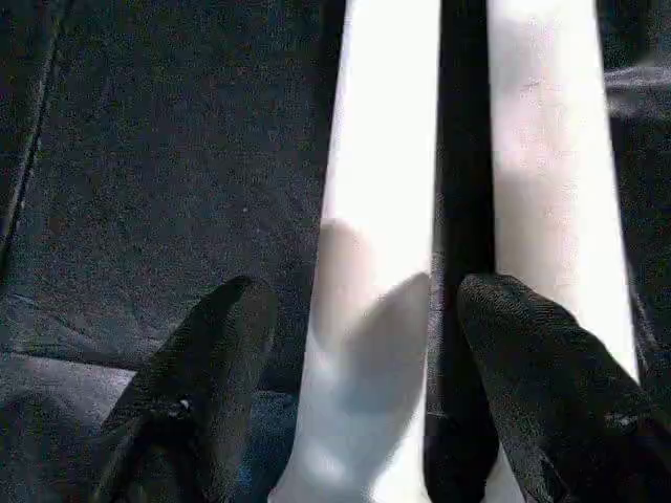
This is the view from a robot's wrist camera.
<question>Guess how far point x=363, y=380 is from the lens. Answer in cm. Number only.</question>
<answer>11.2</answer>
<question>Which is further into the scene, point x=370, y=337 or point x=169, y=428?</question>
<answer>point x=370, y=337</answer>
